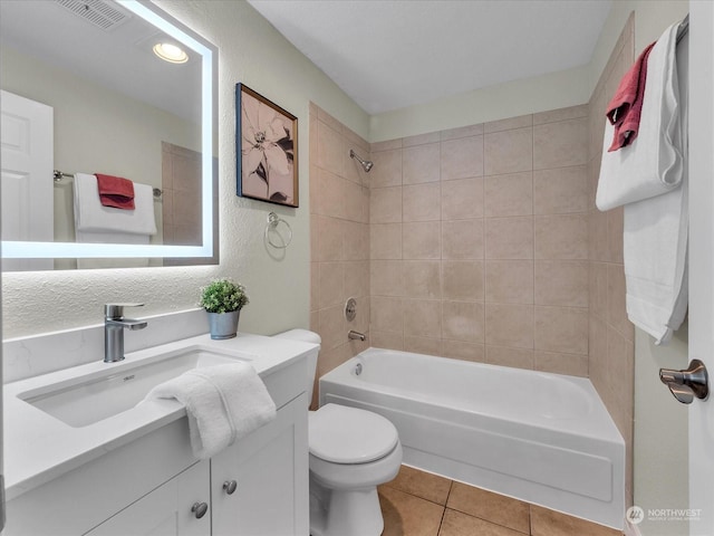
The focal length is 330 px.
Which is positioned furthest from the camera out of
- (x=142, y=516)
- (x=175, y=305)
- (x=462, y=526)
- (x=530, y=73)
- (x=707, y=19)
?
(x=530, y=73)

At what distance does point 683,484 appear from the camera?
39.2 inches

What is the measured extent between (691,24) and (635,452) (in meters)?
1.55

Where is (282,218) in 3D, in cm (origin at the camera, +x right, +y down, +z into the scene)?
(-40, -27, 180)

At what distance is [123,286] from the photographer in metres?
1.11

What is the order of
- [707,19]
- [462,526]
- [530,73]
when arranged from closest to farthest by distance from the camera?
1. [707,19]
2. [462,526]
3. [530,73]

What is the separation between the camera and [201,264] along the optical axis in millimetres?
1356

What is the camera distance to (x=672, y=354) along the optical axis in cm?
105

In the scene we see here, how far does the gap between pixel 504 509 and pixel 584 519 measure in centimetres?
34

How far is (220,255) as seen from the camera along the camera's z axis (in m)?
1.45

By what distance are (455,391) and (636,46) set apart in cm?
211

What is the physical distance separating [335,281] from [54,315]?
59.6 inches

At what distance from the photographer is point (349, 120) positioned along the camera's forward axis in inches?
97.2

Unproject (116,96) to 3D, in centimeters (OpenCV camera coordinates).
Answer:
(-81, -58, 112)

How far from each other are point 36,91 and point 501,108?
96.0 inches

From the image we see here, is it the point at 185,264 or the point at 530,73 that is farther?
the point at 530,73

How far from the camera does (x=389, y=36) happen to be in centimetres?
182

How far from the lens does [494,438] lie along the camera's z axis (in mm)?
1678

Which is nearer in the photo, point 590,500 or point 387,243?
point 590,500

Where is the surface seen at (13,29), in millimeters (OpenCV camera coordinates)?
(-939, -652, 909)

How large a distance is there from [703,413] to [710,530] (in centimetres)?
18

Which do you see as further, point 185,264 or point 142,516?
point 185,264

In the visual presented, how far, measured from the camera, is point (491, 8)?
162 cm
